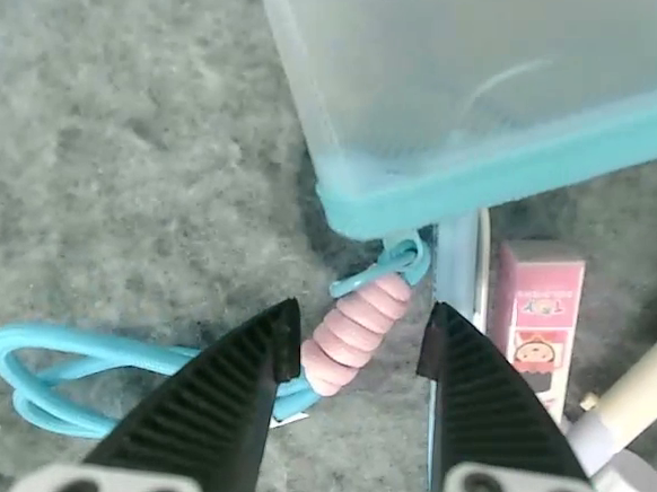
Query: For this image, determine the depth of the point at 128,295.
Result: 5.7 inches.
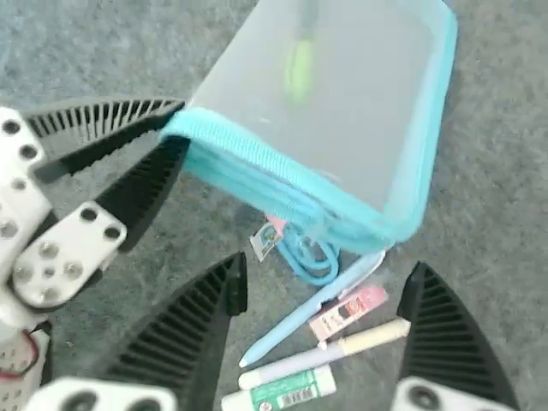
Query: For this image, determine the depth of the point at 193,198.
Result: 11.0 inches.
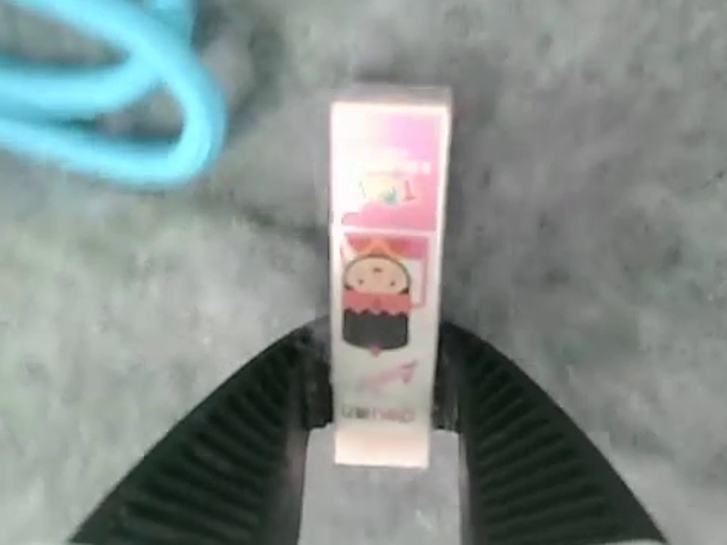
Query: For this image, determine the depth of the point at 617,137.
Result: 4.0 inches.
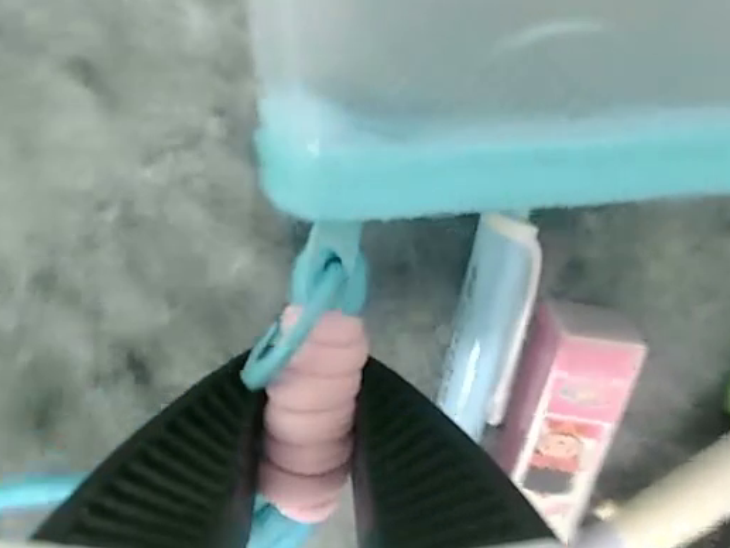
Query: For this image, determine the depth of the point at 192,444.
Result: 3.9 inches.
